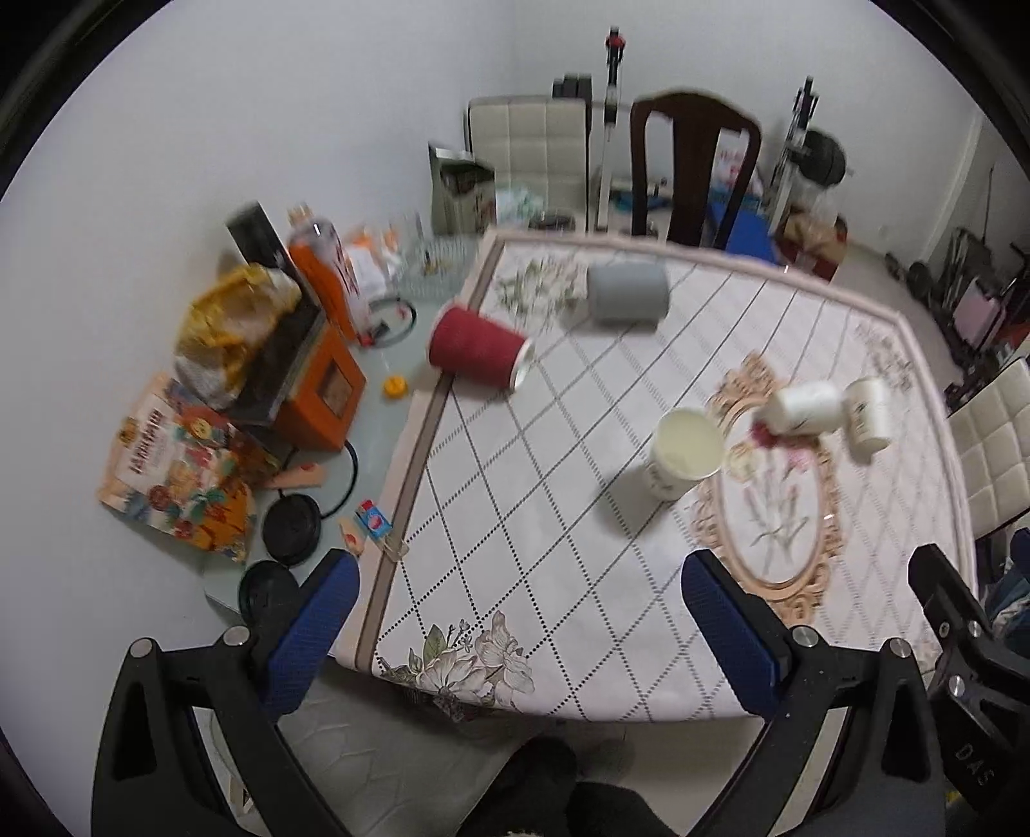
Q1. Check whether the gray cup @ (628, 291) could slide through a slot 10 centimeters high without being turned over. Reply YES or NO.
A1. YES

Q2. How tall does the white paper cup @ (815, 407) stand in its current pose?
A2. 6.9 centimeters

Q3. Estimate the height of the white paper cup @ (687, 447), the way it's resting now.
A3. 9.1 centimeters

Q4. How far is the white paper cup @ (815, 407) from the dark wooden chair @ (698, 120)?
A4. 101.3 centimeters

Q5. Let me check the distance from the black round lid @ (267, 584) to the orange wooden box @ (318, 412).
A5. 21.7 centimeters

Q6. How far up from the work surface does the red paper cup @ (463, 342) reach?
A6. 8.3 centimeters

